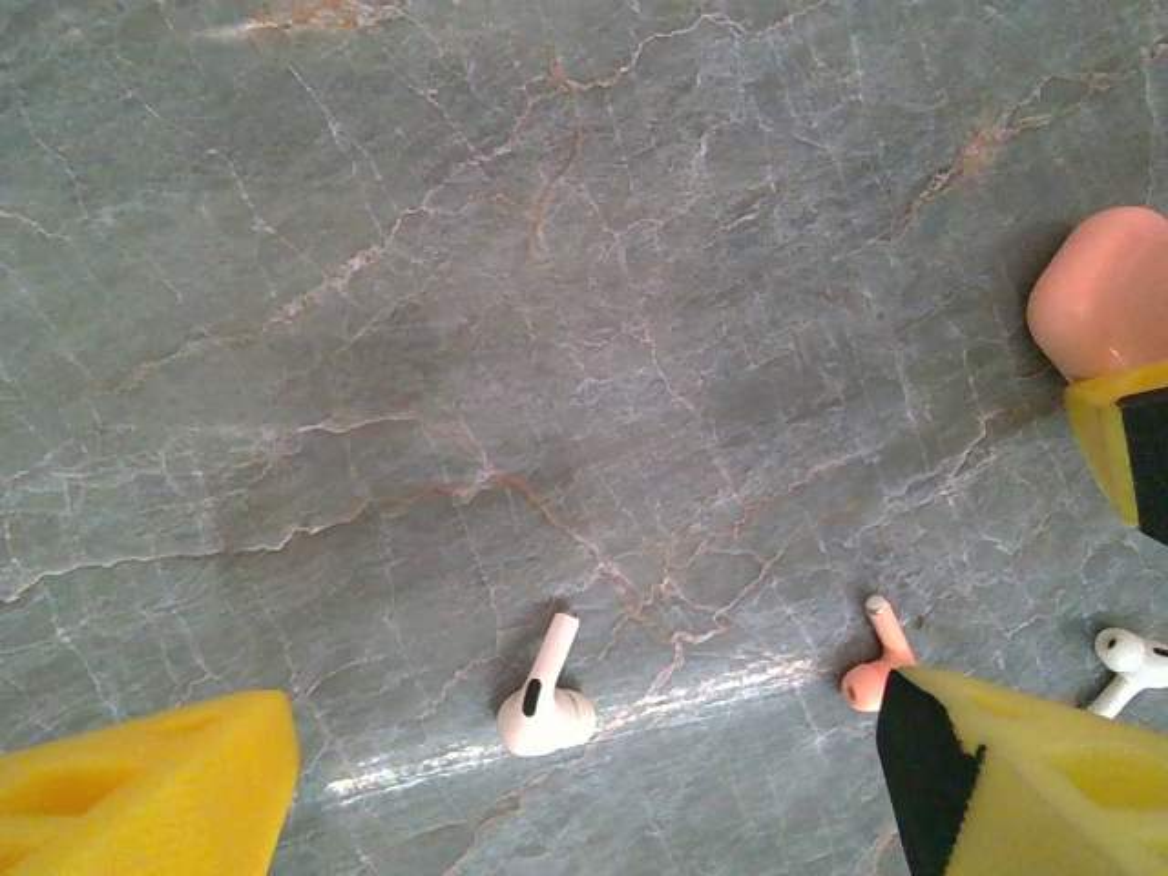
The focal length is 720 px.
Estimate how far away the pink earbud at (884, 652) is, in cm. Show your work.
Actual size: about 2.6 cm
Opposite edges: (867, 710), (895, 616)
Apparent size = sqrt((895 - 867)^2 + (710 - 616)^2) = 98 px
Depth = focal length * actual size / apparent size = 720 * 2.6 / 98 = 19.1 cm
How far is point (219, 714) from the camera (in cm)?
8.2
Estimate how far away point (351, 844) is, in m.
0.16
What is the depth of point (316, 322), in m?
0.15
